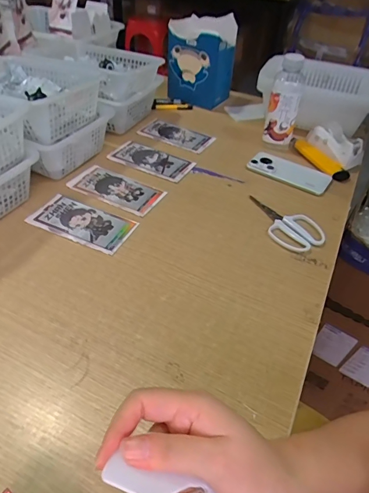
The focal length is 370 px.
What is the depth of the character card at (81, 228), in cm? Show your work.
Edge pixels: (25, 219), (138, 224)
Actual span across the view ≈ 18.2 cm
Span in the image = √((138 - 25)² + (224 - 219)²) = 113 px
Distance from the camera = focal length × actual span / span in the image = 370 × 18.2 / 113 = 59.6 cm
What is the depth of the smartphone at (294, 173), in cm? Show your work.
Edge pixels: (251, 158), (328, 187)
Actual span across the view ≈ 16.3 cm
Span in the image = √((328 - 251)² + (187 - 158)²) = 82 px
Distance from the camera = focal length × actual span / span in the image = 370 × 16.3 / 82 = 73.5 cm
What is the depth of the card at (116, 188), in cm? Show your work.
Edge pixels: (77, 175), (155, 205)
Actual span across the view ≈ 15.1 cm
Span in the image = √((155 - 77)² + (205 - 175)²) = 84 px
Distance from the camera = focal length × actual span / span in the image = 370 × 15.1 / 84 = 66.5 cm
